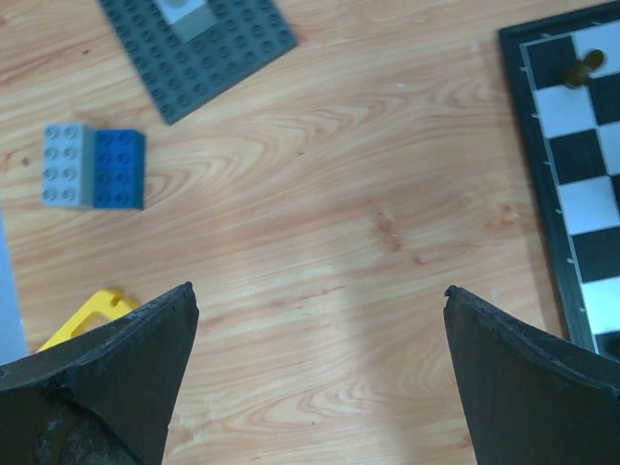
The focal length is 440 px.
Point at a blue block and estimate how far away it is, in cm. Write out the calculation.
Pixel: (120, 144)
Edge pixels: (118, 208), (120, 130)
Size in pixels = √((120 - 118)² + (208 - 130)²) = 78 px
Actual size ≈ 6.3 cm
Distance from the camera = focal length · actual size / size in pixels = 440 · 6.3 / 78 = 35.5 cm
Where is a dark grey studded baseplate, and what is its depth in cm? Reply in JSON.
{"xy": [190, 69], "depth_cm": 35.4}
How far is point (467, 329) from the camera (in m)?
0.127
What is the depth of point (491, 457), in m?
0.109
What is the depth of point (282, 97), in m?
0.354
